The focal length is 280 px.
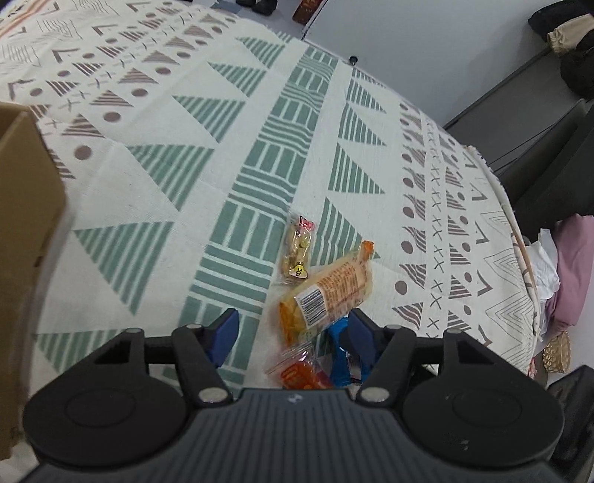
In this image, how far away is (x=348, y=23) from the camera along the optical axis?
97.2 cm

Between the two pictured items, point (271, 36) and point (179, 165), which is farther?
point (271, 36)

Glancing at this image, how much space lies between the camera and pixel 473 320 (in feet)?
0.942

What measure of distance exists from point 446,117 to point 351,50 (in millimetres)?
643

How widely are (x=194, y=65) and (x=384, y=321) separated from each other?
1.107ft

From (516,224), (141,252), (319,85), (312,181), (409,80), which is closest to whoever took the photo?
(141,252)

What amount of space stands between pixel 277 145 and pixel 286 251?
0.110 m

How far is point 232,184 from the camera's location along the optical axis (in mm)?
219

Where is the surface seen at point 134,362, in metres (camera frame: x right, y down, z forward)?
(-0.048, 0.035, 0.068)

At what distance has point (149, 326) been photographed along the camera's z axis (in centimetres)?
15.5

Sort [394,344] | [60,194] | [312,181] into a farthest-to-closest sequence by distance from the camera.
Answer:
[312,181] > [60,194] > [394,344]

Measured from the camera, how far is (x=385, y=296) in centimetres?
24.5

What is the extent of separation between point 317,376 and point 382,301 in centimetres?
10.5

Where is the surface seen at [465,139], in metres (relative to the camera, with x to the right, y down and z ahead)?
(0.871, -0.553, 1.135)

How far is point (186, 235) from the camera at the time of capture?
18.8cm

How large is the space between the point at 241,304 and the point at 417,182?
272 mm

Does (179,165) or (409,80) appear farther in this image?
(409,80)

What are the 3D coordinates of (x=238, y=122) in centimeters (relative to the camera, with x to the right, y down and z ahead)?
(-5.4, -12.2, 24.7)

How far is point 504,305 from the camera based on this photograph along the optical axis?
1.030 ft

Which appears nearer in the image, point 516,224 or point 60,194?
point 60,194

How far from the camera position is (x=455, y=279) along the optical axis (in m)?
0.295

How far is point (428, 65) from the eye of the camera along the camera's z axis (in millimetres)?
1027

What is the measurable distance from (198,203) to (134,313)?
0.094 m
